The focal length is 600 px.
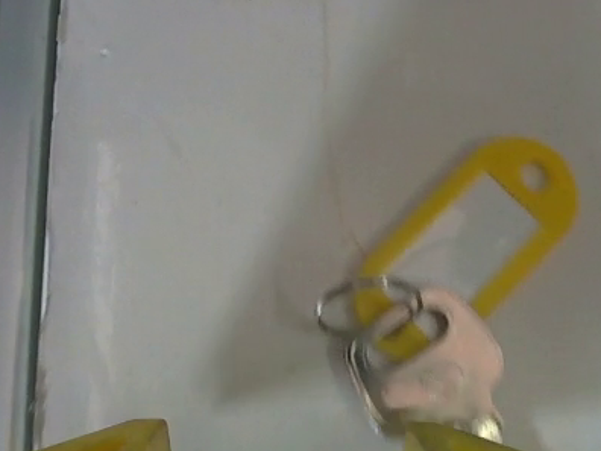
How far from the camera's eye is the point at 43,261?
0.110 m

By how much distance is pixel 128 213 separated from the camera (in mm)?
111

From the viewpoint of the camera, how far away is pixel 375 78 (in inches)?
4.66

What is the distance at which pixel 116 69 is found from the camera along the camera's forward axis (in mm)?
119

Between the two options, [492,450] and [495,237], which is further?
[495,237]

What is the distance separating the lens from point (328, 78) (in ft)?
0.388

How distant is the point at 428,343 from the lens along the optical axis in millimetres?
103

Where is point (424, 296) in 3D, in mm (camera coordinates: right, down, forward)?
(22, 13, 106)

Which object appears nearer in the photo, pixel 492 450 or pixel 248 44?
pixel 492 450

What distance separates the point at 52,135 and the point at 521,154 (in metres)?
0.090

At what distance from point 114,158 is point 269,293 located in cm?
4.0

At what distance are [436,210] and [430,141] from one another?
14mm

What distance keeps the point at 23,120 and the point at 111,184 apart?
0.024m

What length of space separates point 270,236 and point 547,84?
0.062 meters

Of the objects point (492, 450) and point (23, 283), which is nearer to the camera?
point (492, 450)

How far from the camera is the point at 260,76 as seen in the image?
0.118 meters

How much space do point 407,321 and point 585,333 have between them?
0.032 m

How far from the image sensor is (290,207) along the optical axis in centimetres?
11.2

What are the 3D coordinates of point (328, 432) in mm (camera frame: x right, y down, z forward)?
(5, 35, 102)

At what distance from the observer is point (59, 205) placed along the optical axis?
112 mm

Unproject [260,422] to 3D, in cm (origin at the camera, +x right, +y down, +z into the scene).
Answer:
(-0.7, 3.4, 10.2)
